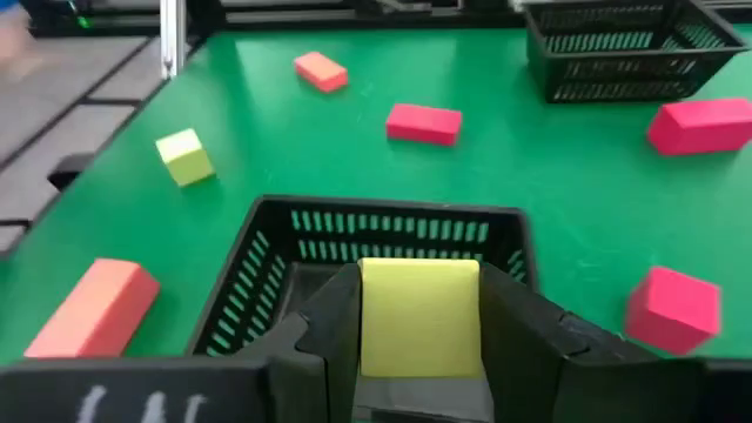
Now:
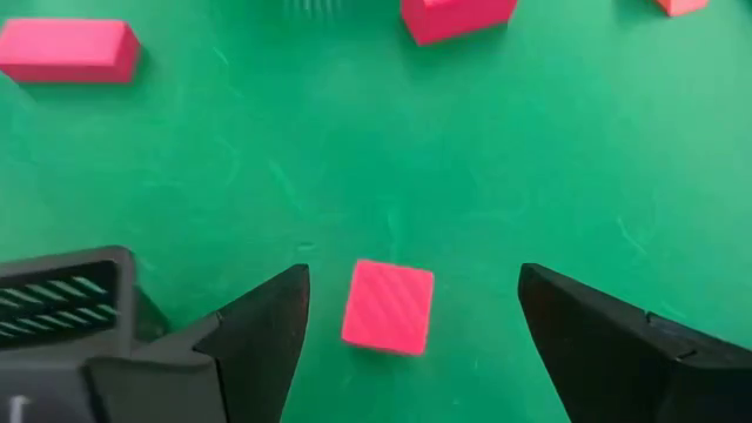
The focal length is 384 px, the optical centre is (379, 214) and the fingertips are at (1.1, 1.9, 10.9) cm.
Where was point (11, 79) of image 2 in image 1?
[386, 134]
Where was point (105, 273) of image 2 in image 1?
[499, 224]
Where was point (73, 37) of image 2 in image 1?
[433, 117]
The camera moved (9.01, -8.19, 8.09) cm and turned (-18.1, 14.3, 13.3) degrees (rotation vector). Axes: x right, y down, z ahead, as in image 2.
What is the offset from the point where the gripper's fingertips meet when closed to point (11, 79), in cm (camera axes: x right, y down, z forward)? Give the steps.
In image 1: (386, 134)
Lens distortion: small
Corrected for the turn = (386, 134) rotated by (18.1, -14.3, -13.3) degrees = (245, 1)
Shift in x = 245 - 11 = 234 px
Pixels from centre = 245 - 379 = -134 px
Depth = (focal length · move right - pixels from centre · move ahead) / shift = (384 · 9.01 - (-134) · 8.09) / 234 = (3459.84 - (-1084.06)) / 234 = 4543.9 / 234 = 19.4 cm
Right of the camera ≈ -18.8 cm
Down from the camera ≈ -6.9 cm
From the fingertips = (right, down, depth) - fingertips = (-18.8, -6.9, 19.4) - (1.1, 1.9, 10.9) = (-19.9, -8.8, 8.5) cm
Between the fingers? no
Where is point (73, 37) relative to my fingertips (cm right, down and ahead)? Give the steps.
In image 1: (433, 117)
Lens distortion: small
Corrected for the turn = (433, 117) rotated by (18.1, -14.3, -13.3) degrees = (294, -29)
Shift in x = 294 - 73 = 221 px
Pixels from centre = 294 - 379 = -85 px
Depth = (focal length · move right - pixels from centre · move ahead) / shift = (384 · 9.01 - (-85) · 8.09) / 221 = (3459.84 - (-687.65)) / 221 = 4147.49 / 221 = 18.8 cm
Right of the camera ≈ -15.2 cm
Down from the camera ≈ -8.8 cm
From the fingertips = (right, down, depth) - fingertips = (-15.2, -8.8, 18.8) - (1.1, 1.9, 10.9) = (-16.3, -10.7, 7.9) cm
Between the fingers? no
